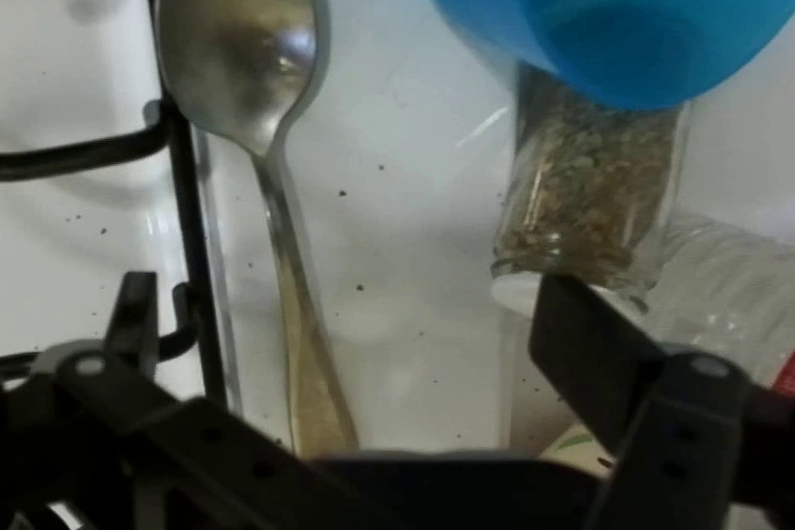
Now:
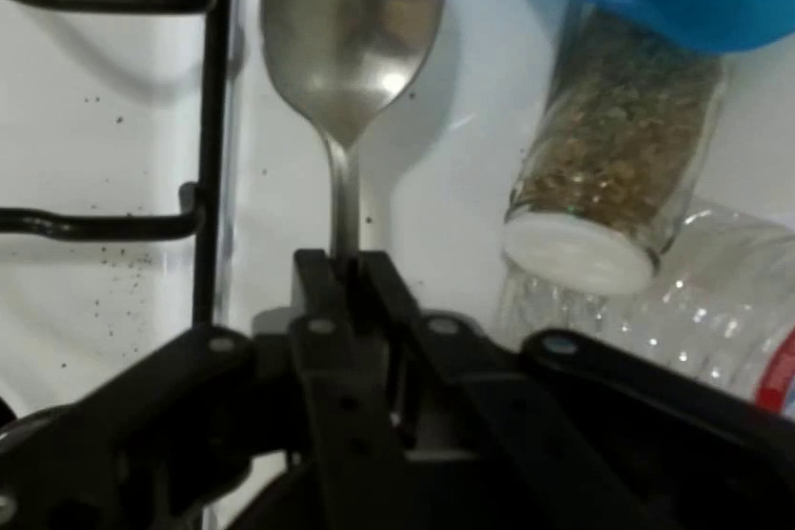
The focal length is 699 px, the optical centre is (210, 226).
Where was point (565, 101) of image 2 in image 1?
[533, 149]
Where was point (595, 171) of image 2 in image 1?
[570, 222]
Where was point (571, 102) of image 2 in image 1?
[538, 151]
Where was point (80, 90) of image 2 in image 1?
[60, 212]
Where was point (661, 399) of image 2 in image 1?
on the gripper
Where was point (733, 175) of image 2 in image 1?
[714, 176]
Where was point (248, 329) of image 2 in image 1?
[262, 405]
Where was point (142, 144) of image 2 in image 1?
[129, 249]
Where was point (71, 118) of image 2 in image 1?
[57, 239]
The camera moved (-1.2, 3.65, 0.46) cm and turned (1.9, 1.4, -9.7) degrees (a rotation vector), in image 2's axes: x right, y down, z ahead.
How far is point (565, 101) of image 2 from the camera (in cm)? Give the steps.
Match in image 1: (533, 149)
Lens distortion: small
Corrected for the turn = (533, 149) rotated by (-1.9, -1.4, 9.7) degrees = (518, 226)
Disparity in y = 226 - 101 = 125 px
Pixels from centre = 226 - 226 = 0 px
Depth = (focal length × move down - pixels from centre × move ahead) / disparity = (699 × 3.65 - 0 × 0.46) / 125 = (2551.35 - 0) / 125 = 2551.35 / 125 = 20.4 cm
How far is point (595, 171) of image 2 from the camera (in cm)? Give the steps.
Match in image 1: (570, 222)
Lens distortion: small
Corrected for the turn = (570, 222) rotated by (-1.9, -1.4, 9.7) degrees = (543, 304)
Disparity in y = 304 - 171 = 133 px
Pixels from centre = 304 - 226 = 78 px
Depth = (focal length × move down - pixels from centre × move ahead) / disparity = (699 × 3.65 - 78 × 0.46) / 133 = (2551.35 - 35.88) / 133 = 2515.47 / 133 = 18.9 cm
